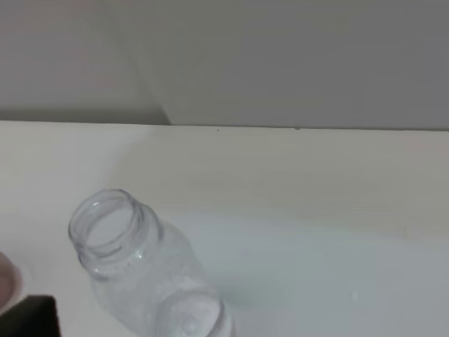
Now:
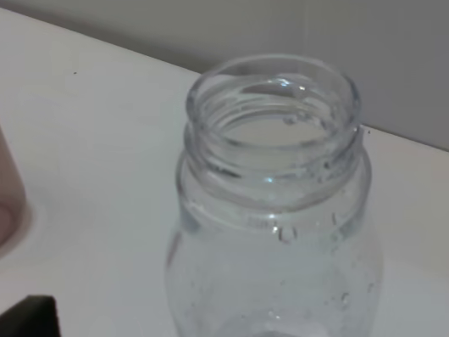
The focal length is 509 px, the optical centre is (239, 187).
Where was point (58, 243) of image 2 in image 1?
[42, 282]
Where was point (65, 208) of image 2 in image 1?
[38, 258]
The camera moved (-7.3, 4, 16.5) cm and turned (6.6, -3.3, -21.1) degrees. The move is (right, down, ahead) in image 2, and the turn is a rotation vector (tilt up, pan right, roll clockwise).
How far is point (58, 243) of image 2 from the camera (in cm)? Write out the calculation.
Same point in image 1: (42, 282)
Lens distortion: small
Without the rotation = (42, 282) rotated by (-6.6, 3.3, 21.1) degrees = (40, 267)
Parallax in y = 267 - 243 = 24 px
Pixels from centre = 267 - 187 = 80 px
Depth = (focal length × move down - pixels from centre × move ahead) / parallax = (509 × 4 - 80 × 16.5) / 24 = (2036 - 1320) / 24 = 716 / 24 = 29.8 cm
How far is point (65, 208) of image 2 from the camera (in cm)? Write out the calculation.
Same point in image 1: (38, 258)
Lens distortion: small
Without the rotation = (38, 258) rotated by (-6.6, 3.3, 21.1) degrees = (46, 243)
Parallax in y = 243 - 208 = 35 px
Pixels from centre = 243 - 187 = 56 px
Depth = (focal length × move down - pixels from centre × move ahead) / parallax = (509 × 4 - 56 × 16.5) / 35 = (2036 - 924) / 35 = 1112 / 35 = 31.8 cm
